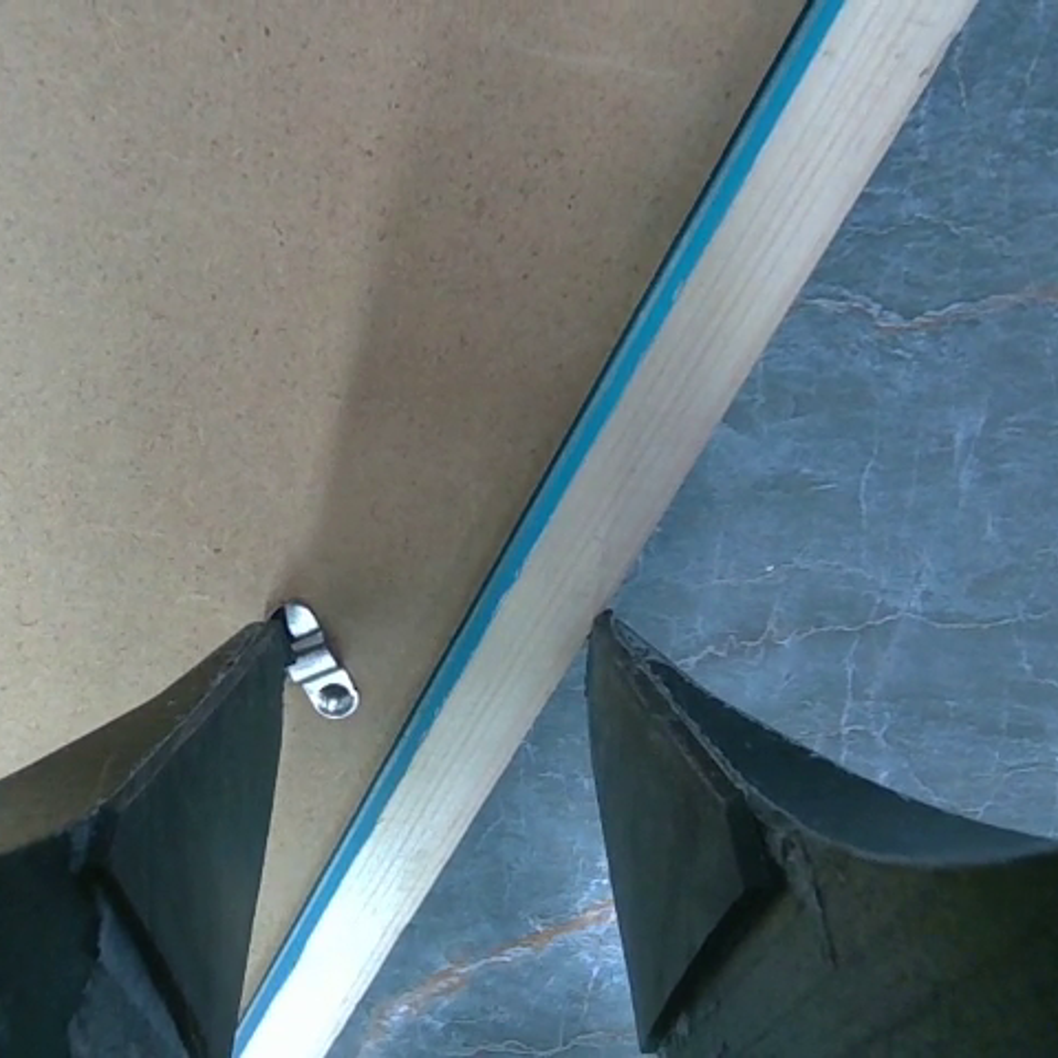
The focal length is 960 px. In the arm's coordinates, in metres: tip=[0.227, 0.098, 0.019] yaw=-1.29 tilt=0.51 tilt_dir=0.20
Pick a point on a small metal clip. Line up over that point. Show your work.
Small metal clip: pixel (314, 671)
Where the gripper would land: (430, 621)
Offset right in the picture ≈ -0.019 m
Offset up in the picture ≈ -0.008 m
Picture right, in the arm's axes = (cos(yaw), sin(yaw)) = (cos(-1.29), sin(-1.29)) = (0.277, -0.961)
Picture up, in the arm's axes = (-sin(yaw), cos(yaw)) = (0.961, 0.277)
Move = offset right × picture right + offset up × picture up = -0.019 × (0.277, -0.961) + (-0.008) × (0.961, 0.277) = (-0.013, 0.016) m
Target = tip + move = (0.227, 0.098) + (-0.013, 0.016) = (0.214, 0.114) m
Distance to move = √((-0.013)² + 0.016²) = 0.021 m
Lined up already (within 0.02 m)? 0.021 ≥ 0.02, so no
